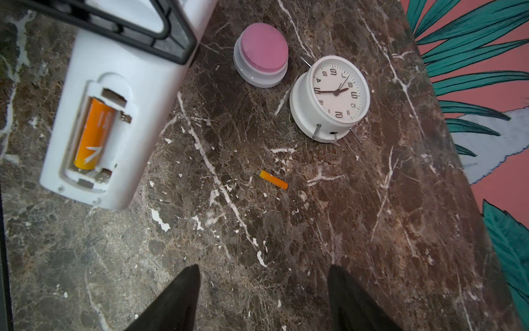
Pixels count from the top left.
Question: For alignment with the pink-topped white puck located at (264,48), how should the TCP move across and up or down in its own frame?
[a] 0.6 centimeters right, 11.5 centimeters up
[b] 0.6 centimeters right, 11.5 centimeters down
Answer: [a]

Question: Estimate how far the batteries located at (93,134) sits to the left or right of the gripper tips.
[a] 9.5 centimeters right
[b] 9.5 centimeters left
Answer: [b]

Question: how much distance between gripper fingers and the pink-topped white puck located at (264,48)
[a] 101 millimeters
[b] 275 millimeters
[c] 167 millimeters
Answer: [b]

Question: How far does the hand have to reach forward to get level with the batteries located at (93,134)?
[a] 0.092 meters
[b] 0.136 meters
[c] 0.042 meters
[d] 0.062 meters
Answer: [c]

